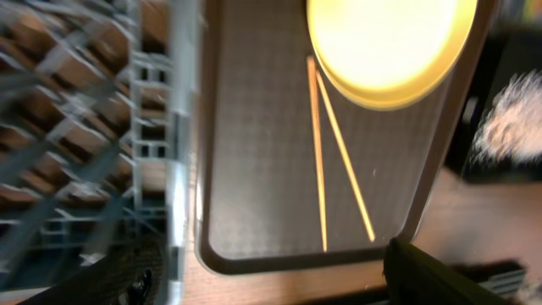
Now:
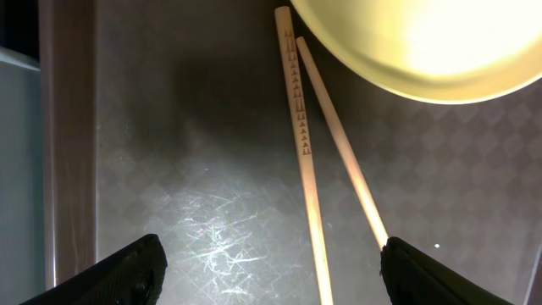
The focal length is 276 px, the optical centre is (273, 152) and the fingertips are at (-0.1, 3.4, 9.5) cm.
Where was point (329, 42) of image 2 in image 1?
[331, 79]
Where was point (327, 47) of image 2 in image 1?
[332, 83]
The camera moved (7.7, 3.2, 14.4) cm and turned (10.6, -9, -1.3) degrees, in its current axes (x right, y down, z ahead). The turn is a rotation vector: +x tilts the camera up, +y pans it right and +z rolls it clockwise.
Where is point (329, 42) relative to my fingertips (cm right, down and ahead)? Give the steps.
Match in image 1: (331, 79)
Lens distortion: small
Without the rotation = (331, 79) rotated by (-10.6, 9, 1.3) degrees = (377, 131)
Parallax in y = 131 - 42 = 89 px
Pixels from centre = 131 - 152 = -21 px
Depth = (focal length × move down - pixels from centre × move ahead) / parallax = (276 × 3.2 - (-21) × 14.4) / 89 = (883.2 - (-302.4)) / 89 = 1185.6 / 89 = 13.3 cm
Right of the camera = (x - centre x) × depth / focal length = (329 - 273) × 13.3 / 276 = 2.7 cm
Down from the camera = (y - centre y) × depth / focal length = (42 - 152) × 13.3 / 276 = -5.3 cm
From the fingertips = (right, down, depth) - fingertips = (2.7, -5.3, 13.3) - (-0.1, 3.4, 9.5) = (2.8, -8.7, 3.8) cm
If I closed now, would that point be between the fingertips? no
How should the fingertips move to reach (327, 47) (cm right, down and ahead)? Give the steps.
Match in image 1: (332, 83)
Lens distortion: small
Without the rotation = (332, 83) rotated by (-10.6, 9, 1.3) degrees = (378, 135)
Parallax in y = 135 - 47 = 88 px
Pixels from centre = 135 - 152 = -17 px
Depth = (focal length × move down - pixels from centre × move ahead) / parallax = (276 × 3.2 - (-17) × 14.4) / 88 = (883.2 - (-244.8)) / 88 = 1128 / 88 = 12.8 cm
Right of the camera = (x - centre x) × depth / focal length = (327 - 273) × 12.8 / 276 = 2.5 cm
Down from the camera = (y - centre y) × depth / focal length = (47 - 152) × 12.8 / 276 = -4.9 cm
From the fingertips = (right, down, depth) - fingertips = (2.5, -4.9, 12.8) - (-0.1, 3.4, 9.5) = (2.6, -8.3, 3.3) cm
If I closed now, would that point be between the fingertips? no
